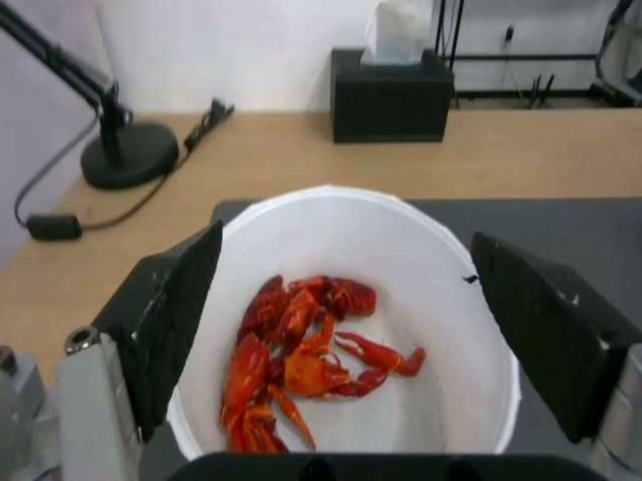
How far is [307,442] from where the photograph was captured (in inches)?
10.21

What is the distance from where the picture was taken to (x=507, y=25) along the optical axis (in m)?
2.692

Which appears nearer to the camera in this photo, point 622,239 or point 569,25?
point 622,239

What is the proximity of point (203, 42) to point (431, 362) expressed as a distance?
0.599 m

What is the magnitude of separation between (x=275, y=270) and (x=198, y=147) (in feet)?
1.176

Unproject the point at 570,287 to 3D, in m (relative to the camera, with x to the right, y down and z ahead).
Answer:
(0.068, 0.009, 0.088)

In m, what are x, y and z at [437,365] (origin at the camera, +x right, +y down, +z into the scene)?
(0.101, 0.079, 0.278)

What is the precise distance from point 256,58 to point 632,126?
77.3 cm

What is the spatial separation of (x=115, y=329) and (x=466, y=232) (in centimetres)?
43.4

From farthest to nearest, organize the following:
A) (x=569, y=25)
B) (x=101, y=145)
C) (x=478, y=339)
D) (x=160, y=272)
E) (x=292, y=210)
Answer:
(x=569, y=25), (x=101, y=145), (x=292, y=210), (x=478, y=339), (x=160, y=272)

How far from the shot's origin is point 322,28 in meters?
0.618

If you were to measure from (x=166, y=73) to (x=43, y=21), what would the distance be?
198 millimetres

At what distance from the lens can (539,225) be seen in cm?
44.3

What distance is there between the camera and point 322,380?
0.262m

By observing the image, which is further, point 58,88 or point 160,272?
point 58,88

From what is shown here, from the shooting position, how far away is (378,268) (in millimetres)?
314

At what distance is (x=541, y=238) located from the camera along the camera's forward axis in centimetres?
42.7

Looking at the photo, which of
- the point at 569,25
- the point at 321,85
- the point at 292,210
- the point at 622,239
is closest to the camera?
the point at 292,210

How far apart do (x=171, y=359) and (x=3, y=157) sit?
87.9 cm

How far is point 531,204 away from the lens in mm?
471

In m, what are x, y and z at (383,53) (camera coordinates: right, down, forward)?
(0.106, -0.241, 0.543)

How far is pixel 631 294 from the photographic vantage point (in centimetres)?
37.0

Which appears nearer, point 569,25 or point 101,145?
point 101,145
